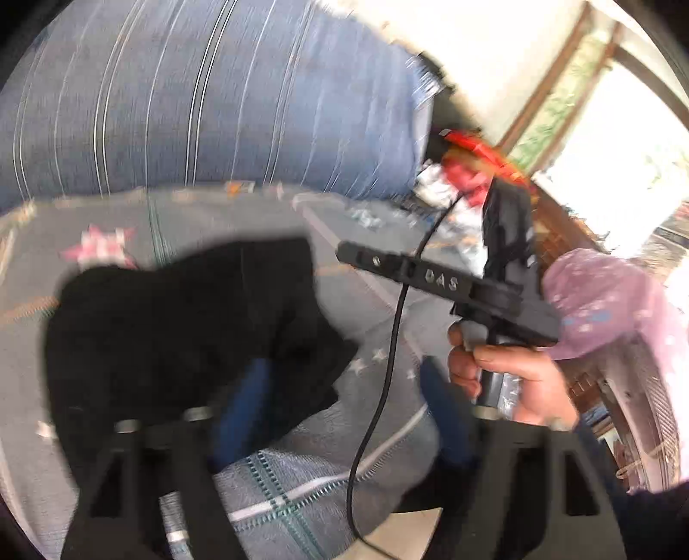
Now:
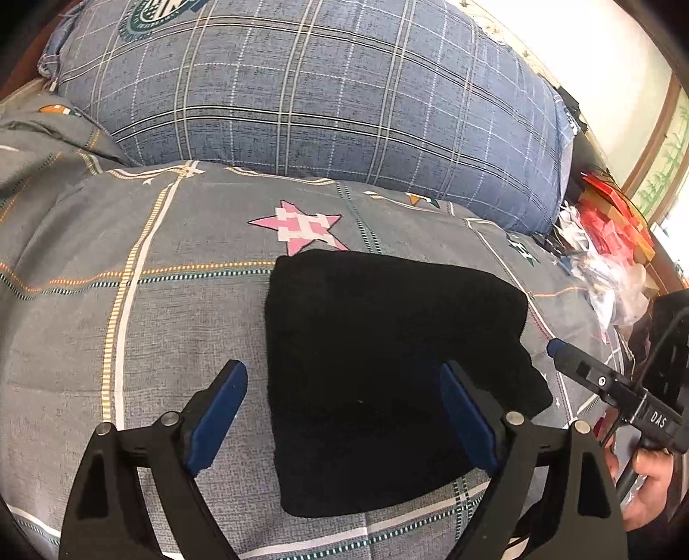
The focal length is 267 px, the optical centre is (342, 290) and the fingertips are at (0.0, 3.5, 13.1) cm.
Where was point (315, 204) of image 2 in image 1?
[118, 220]
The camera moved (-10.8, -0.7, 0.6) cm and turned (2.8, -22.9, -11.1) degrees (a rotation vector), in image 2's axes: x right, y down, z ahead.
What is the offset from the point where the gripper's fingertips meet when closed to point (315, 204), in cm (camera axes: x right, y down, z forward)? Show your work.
Same point in image 1: (118, 220)
Lens distortion: too large to triangulate
Depth by eye ≈ 31.2 cm
Right of the camera ≈ -3.2 cm
Down from the camera ≈ -10.4 cm
Offset = (right, down, depth) - fingertips = (-3.2, -10.4, 31.2) - (0.0, 3.5, 13.1) = (-3.2, -13.9, 18.1) cm
Between the fingers? no
